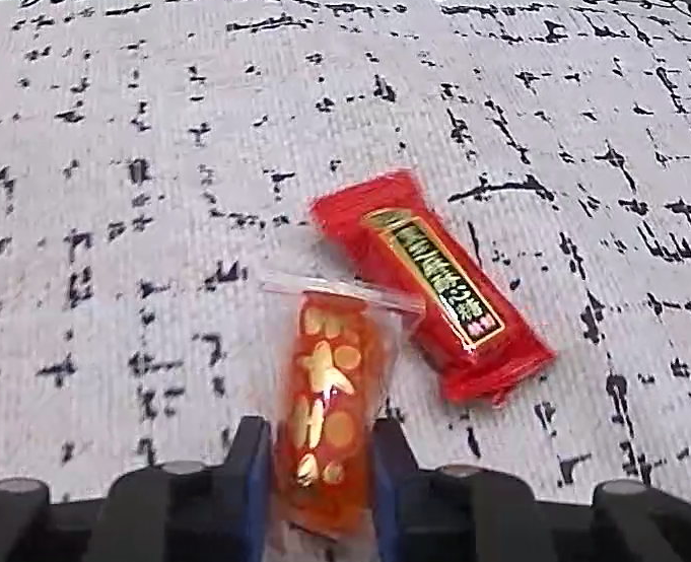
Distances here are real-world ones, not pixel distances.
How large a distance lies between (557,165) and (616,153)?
0.091ft

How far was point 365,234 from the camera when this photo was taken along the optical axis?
0.20m

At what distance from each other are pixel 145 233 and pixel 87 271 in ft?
0.06

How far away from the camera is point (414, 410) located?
18.5 centimetres

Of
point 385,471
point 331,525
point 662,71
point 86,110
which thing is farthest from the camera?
point 662,71

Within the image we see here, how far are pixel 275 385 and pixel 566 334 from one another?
0.260 ft

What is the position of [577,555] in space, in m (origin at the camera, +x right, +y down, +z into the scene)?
(0.032, 0.038, 0.096)

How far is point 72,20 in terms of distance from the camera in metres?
0.26

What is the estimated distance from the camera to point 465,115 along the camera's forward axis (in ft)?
0.79

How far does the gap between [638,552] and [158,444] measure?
120 mm

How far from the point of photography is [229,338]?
0.19 meters

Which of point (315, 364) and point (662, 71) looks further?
point (662, 71)

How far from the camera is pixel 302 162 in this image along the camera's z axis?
0.23m

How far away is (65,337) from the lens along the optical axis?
0.18 metres

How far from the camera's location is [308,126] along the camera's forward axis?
0.24 m

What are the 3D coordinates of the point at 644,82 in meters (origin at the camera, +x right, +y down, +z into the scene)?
(0.117, -0.076, 0.272)

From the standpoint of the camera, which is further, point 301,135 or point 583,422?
point 301,135

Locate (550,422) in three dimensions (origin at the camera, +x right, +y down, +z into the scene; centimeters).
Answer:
(5.3, 3.7, 18.9)

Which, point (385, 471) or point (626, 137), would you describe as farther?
point (626, 137)

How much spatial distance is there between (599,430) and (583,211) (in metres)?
0.07

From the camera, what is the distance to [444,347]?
0.18m

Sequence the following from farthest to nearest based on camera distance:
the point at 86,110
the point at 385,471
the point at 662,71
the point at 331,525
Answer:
the point at 662,71 > the point at 86,110 > the point at 331,525 > the point at 385,471

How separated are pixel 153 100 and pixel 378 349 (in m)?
0.13
